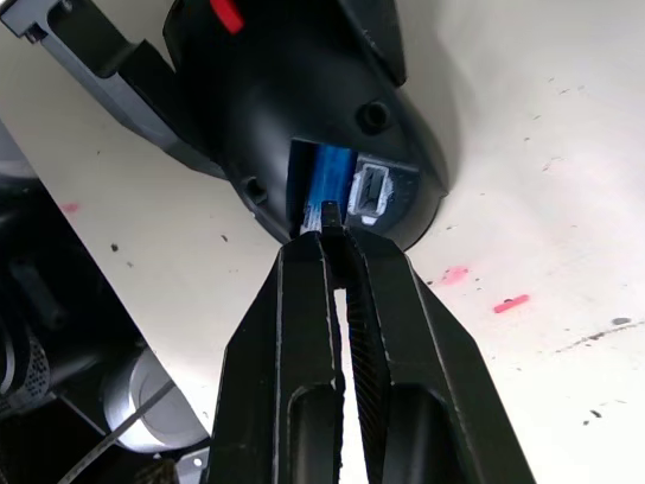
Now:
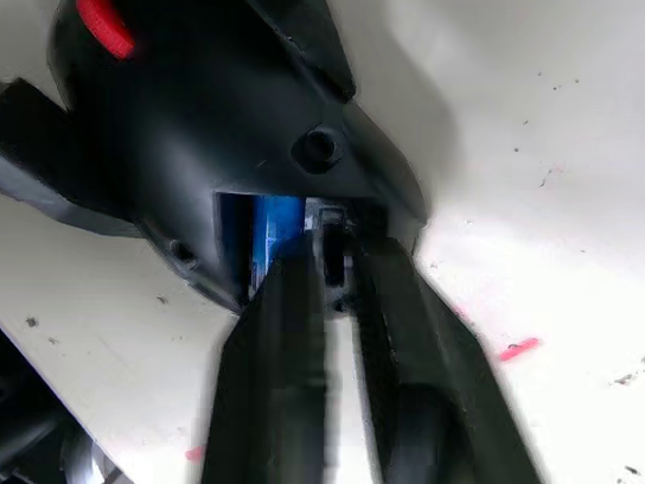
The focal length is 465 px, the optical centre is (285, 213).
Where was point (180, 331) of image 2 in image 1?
[237, 265]
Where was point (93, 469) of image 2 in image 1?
[128, 399]
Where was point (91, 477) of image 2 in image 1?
[126, 407]
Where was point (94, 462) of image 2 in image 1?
[130, 393]
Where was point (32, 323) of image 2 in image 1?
[115, 248]
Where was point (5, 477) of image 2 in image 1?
[55, 396]
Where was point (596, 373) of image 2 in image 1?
[575, 329]
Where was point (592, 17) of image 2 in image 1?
[596, 38]
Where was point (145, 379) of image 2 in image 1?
[202, 303]
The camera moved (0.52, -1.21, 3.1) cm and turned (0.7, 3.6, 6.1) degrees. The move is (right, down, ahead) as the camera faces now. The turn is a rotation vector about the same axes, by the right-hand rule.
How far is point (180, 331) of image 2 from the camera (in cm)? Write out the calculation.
In image 1: (237, 265)
Lens distortion: small
With the camera's turn undone = (237, 265) rotated by (-0.7, -3.6, -6.1) degrees = (213, 278)
Disparity in y = 278 - 331 = -53 px
Pixels from centre = 278 - 213 = 65 px
Depth = (focal length * move down - pixels from centre * move ahead) / disparity = (465 * (-1.21) - 65 * 3.1) / (-53) = (-562.65 - 201.5) / (-53) = -764.15 / (-53) = 14.4 cm
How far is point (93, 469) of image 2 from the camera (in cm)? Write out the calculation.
In image 1: (128, 399)
Lens distortion: small
With the camera's turn undone = (128, 399) rotated by (-0.7, -3.6, -6.1) degrees = (116, 428)
Disparity in y = 428 - 469 = -41 px
Pixels from centre = 428 - 213 = 215 px
Depth = (focal length * move down - pixels from centre * move ahead) / disparity = (465 * (-1.21) - 215 * 3.1) / (-41) = (-562.65 - 666.5) / (-41) = -1229.15 / (-41) = 30.0 cm
